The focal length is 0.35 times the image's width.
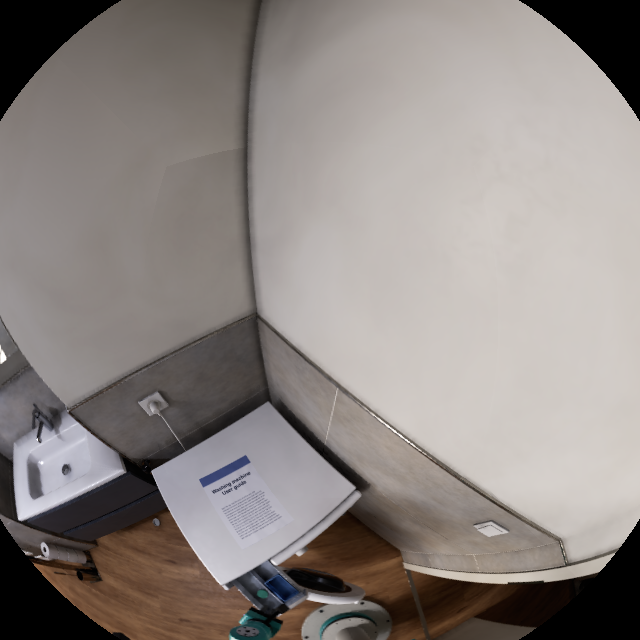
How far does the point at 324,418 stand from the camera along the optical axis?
686 mm

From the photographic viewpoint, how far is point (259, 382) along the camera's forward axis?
0.935m

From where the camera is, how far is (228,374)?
2.548 feet

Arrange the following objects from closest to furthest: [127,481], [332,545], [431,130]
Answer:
[431,130] < [127,481] < [332,545]

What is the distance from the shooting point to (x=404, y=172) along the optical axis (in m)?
0.232

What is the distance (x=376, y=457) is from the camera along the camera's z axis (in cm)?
55.1

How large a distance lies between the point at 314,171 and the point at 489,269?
311 mm

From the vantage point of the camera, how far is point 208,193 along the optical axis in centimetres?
43.7

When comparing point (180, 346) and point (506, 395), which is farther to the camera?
point (180, 346)

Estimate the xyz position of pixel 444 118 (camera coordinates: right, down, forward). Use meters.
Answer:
(0.142, -0.230, 0.158)

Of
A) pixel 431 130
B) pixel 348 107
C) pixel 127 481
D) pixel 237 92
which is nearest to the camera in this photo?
pixel 431 130

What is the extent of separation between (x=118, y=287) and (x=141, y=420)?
477 millimetres

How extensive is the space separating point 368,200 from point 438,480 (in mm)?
599

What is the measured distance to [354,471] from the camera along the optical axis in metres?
0.714

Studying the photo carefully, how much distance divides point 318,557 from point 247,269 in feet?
5.394

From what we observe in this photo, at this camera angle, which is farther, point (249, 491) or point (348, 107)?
point (249, 491)

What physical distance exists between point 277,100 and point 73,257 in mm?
537

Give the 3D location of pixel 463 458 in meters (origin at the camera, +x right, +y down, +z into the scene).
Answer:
(0.284, 0.274, 0.328)

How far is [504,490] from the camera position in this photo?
25.9 cm

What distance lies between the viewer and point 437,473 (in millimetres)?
387

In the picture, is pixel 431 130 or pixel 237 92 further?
pixel 237 92

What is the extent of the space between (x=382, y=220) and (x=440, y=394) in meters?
0.290

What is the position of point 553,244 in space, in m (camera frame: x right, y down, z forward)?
(0.243, -0.078, 0.136)
